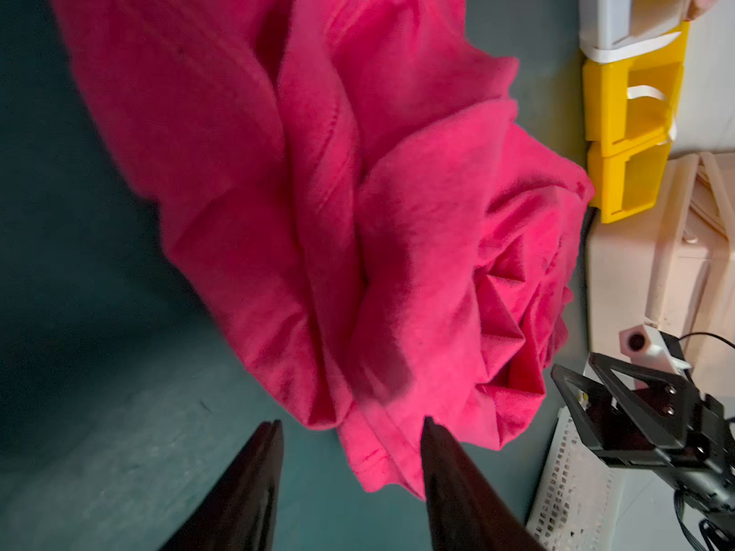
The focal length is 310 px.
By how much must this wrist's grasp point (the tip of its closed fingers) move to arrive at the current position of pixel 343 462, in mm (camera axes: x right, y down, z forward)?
(-10, 49, 77)

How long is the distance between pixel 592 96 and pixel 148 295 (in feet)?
1.606

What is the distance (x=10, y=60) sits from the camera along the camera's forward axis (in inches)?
2.57

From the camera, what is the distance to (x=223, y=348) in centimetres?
11.3

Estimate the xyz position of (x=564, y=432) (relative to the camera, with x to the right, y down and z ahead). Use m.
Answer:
(0.355, 0.266, 0.580)

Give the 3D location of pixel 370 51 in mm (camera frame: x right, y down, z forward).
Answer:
(1, -77, 112)

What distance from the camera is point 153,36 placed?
0.072 metres

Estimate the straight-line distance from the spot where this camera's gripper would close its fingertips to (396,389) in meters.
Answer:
0.020

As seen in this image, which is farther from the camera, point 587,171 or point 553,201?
point 587,171

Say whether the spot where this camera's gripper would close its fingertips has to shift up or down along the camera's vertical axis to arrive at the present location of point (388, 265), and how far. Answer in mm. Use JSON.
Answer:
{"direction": "up", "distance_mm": 52}

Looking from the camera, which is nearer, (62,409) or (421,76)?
(62,409)

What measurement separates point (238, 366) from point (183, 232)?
5.4 centimetres

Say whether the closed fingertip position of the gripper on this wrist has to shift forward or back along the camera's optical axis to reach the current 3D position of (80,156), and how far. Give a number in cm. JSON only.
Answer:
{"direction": "back", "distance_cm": 2.0}

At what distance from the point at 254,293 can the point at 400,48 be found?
3.91 inches

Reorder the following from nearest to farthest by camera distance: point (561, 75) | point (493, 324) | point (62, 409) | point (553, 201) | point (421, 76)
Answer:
point (62, 409) → point (421, 76) → point (493, 324) → point (553, 201) → point (561, 75)

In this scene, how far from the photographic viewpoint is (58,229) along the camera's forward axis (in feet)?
0.249

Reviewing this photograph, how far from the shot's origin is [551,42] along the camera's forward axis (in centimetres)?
28.7

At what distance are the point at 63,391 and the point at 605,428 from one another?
425mm

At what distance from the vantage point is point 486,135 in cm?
10.9

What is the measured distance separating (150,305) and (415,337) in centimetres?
8.5

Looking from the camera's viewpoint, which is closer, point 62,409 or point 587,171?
point 62,409

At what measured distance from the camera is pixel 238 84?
0.266 feet

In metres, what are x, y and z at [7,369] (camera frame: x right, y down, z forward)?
(-0.091, 0.022, 0.074)

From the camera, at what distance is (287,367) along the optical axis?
4.72 inches

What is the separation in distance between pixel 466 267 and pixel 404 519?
21.6 cm

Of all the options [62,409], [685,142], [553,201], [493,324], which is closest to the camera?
[62,409]

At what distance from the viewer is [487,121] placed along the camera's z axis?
10.9cm
